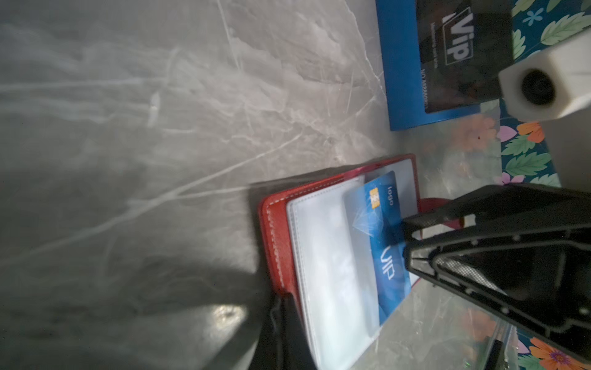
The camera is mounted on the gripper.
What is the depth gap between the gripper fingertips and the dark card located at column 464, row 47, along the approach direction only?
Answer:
~0.103m
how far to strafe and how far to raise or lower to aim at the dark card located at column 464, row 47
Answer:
right 0.121m, then up 0.103m
